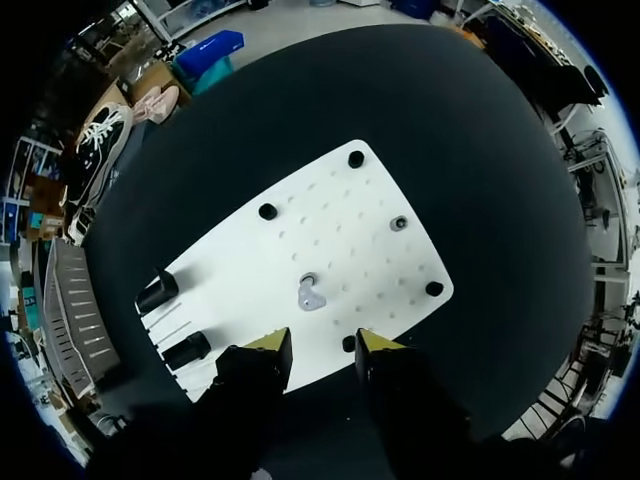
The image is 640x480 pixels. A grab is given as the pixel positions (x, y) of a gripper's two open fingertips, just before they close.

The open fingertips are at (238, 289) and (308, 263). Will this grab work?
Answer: No

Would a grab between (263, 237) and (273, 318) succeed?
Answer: No

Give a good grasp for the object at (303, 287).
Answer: [[288, 293], [338, 283]]

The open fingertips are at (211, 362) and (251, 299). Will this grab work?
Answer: No

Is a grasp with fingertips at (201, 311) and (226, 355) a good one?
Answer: No

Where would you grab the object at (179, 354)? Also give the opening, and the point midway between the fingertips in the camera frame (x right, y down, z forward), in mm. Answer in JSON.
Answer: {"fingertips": [[179, 326], [203, 367]], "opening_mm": 45, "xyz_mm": [-126, 92, 156]}

